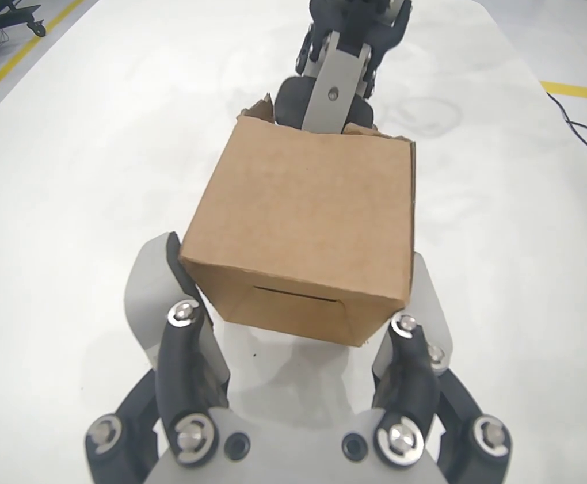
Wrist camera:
[request] Report the depth value at the carton near (305,222).
[reply] Approx. 3.7in
[request] Depth estimate for the point at (407,32), please.
[reply] Approx. 13.7in
[request] camera to the point at (170,191) distance pls
[reply] Approx. 8.4in
[request] Could you estimate how far the point at (483,180) is from the camera?
[reply] Approx. 8.7in
[request] What is the distance between the carton near (305,222) and the point at (445,58), measured point to point?
[reply] Approx. 14.0in
[request] For the point at (381,300) and the point at (445,58), whose distance to the camera is larger?
[reply] The point at (445,58)
